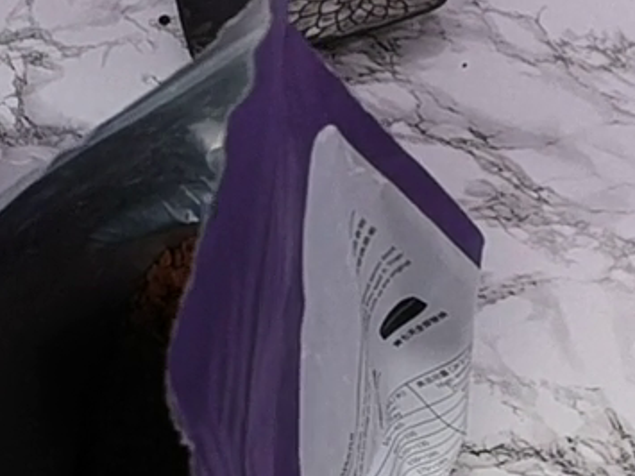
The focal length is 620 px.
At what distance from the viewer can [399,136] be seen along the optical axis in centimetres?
40.8

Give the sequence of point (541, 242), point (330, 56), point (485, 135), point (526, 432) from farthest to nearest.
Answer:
1. point (330, 56)
2. point (485, 135)
3. point (541, 242)
4. point (526, 432)

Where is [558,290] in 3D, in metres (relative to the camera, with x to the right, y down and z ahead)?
(0.149, 0.030, 0.361)

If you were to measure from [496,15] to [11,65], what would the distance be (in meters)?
0.409

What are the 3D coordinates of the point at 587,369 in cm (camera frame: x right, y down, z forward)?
(16.4, 7.4, 34.3)

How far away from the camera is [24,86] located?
0.481 m

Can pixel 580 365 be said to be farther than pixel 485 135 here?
No

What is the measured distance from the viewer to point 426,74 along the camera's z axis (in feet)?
1.386

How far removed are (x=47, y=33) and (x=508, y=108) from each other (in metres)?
0.392

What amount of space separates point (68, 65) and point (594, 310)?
0.440m

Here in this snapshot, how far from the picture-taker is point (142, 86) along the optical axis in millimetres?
457

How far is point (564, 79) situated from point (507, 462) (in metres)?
0.259

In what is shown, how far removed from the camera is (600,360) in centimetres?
34.3

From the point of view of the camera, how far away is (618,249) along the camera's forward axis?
0.363 metres

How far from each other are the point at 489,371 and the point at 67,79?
15.45 inches

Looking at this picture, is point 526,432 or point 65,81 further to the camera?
point 65,81

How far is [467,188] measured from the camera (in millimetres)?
390

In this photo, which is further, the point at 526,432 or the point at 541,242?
the point at 541,242

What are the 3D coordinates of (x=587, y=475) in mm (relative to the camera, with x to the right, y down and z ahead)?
(163, 133, 322)

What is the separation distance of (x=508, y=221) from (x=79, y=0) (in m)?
0.409

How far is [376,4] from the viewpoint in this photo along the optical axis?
17.10 inches

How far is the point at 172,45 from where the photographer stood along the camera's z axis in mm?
465

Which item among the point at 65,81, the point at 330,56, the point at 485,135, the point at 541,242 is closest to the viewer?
the point at 541,242
